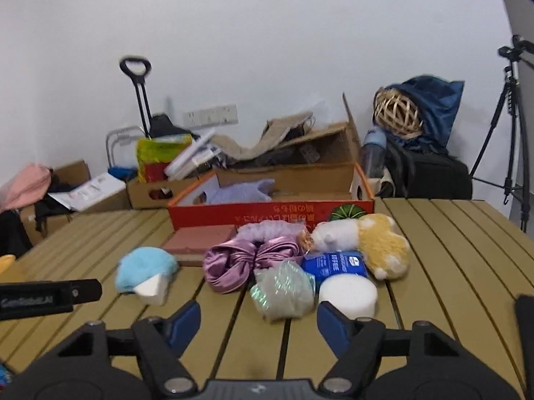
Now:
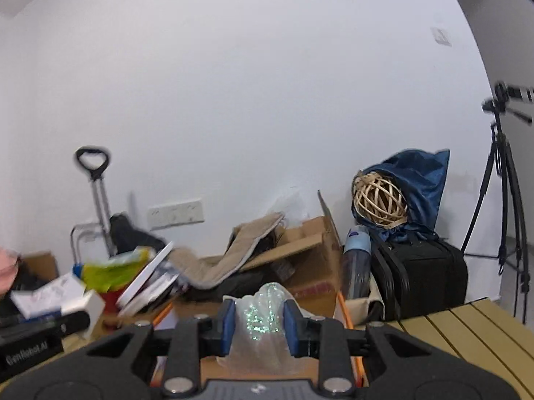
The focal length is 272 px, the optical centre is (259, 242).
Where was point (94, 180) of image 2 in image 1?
[135, 85]
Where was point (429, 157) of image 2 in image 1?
[444, 84]
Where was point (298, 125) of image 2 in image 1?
[327, 44]
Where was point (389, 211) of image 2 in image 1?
[406, 124]
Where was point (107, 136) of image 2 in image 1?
[145, 51]
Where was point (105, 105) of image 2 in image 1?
[142, 23]
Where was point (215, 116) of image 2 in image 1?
[250, 32]
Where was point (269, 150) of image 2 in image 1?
[299, 63]
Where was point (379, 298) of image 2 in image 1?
[390, 181]
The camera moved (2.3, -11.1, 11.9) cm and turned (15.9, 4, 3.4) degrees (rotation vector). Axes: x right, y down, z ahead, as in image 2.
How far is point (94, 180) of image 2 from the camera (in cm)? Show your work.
Match in image 1: (135, 85)
Lens distortion: too large to triangulate
Depth: about 81.6 cm
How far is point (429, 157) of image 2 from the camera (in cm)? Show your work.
Match in image 1: (444, 84)
Lens distortion: too large to triangulate
Depth: about 72.0 cm
